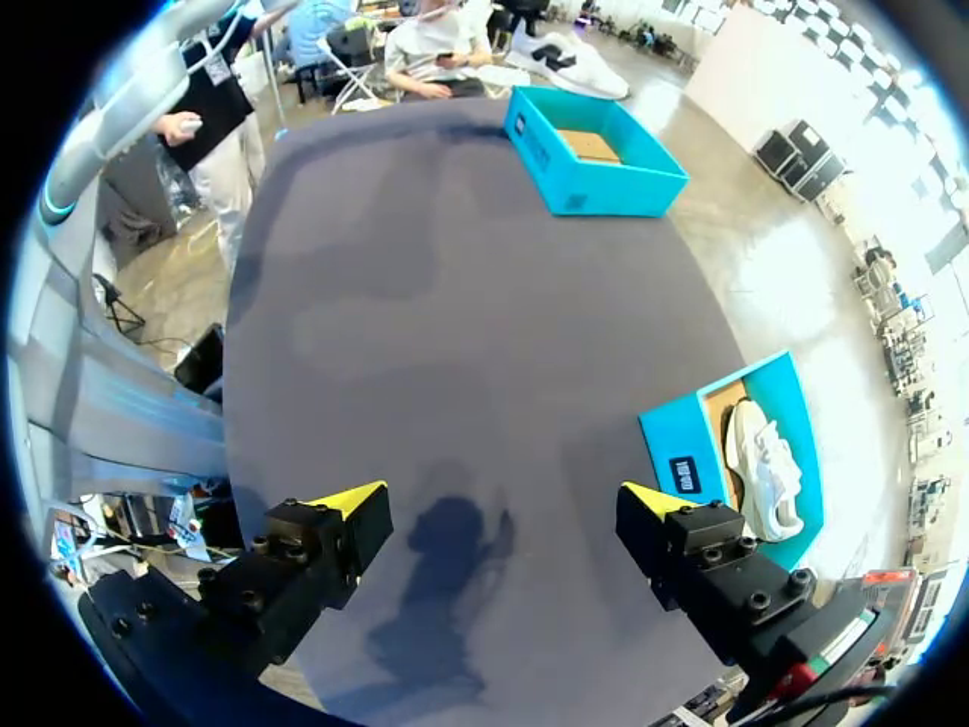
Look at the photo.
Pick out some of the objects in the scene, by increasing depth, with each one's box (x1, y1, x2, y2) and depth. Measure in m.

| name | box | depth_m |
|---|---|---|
| blue shoe box | [639, 351, 824, 569] | 0.372 |
| blue shoe box | [504, 86, 689, 217] | 0.504 |

